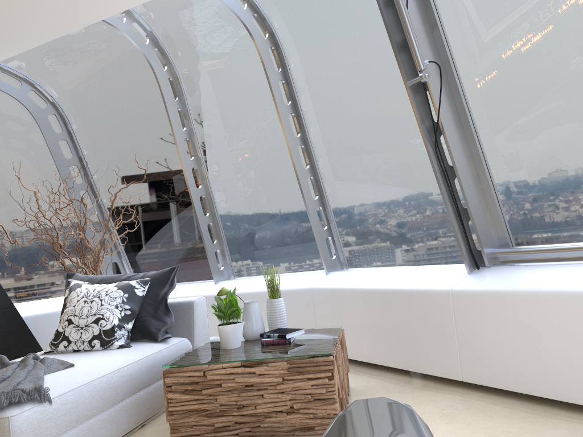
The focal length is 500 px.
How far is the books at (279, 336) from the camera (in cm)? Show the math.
Edges: (259, 335), (304, 332)
Real size ~ 27.9 cm
Size in the image = sqrt((304 - 259)**2 + (335 - 332)**2) = 45 px
Distance = focal length * real size / size in the image = 500 * 27.9 / 45 = 310.0 cm
